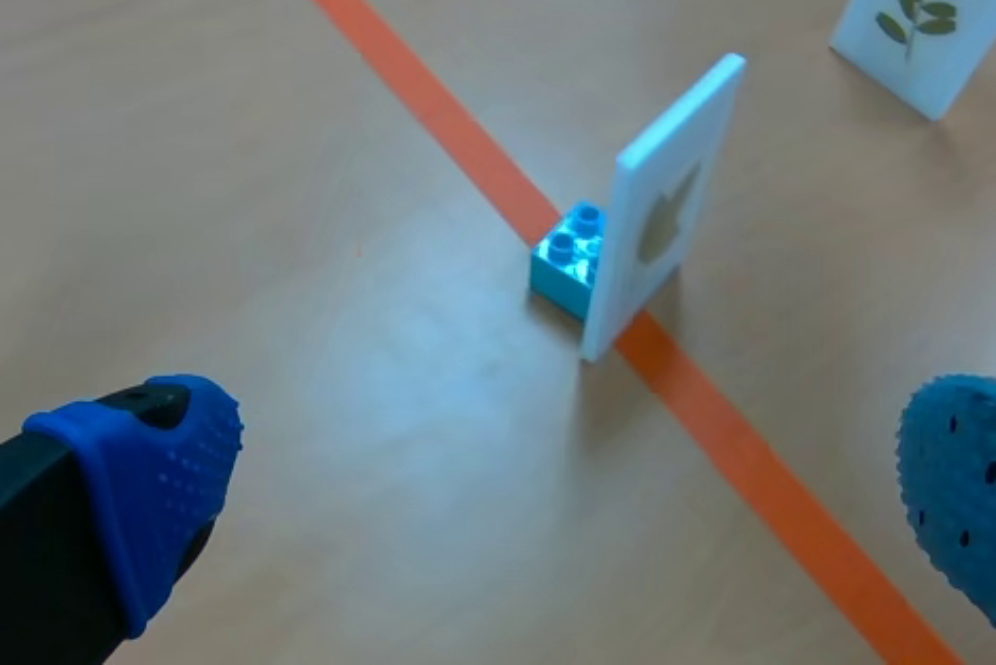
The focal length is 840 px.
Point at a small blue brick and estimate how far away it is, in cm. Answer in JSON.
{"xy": [565, 262], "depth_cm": 28.9}
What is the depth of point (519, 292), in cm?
30.4
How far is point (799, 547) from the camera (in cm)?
26.7
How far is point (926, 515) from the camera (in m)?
0.10
